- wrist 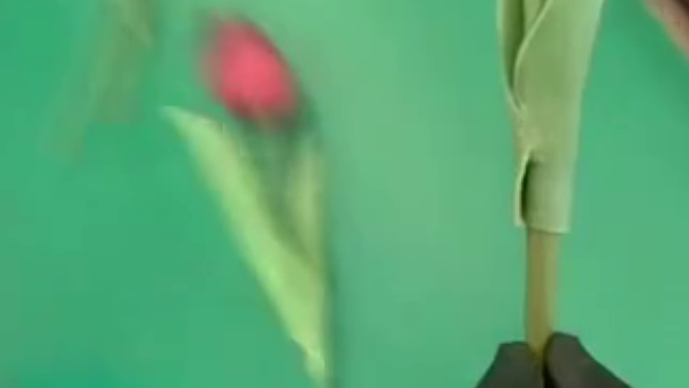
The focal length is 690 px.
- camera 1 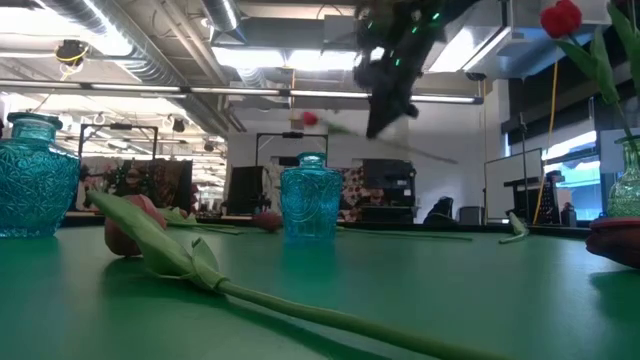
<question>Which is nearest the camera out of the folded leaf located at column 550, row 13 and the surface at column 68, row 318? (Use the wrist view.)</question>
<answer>the folded leaf located at column 550, row 13</answer>
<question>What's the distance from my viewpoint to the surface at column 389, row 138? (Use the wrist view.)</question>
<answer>0.305 metres</answer>
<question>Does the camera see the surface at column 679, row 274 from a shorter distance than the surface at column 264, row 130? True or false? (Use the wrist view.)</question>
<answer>true</answer>
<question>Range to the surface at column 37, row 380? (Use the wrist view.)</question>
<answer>0.320 metres</answer>
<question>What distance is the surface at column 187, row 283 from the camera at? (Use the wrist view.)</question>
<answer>0.313 metres</answer>
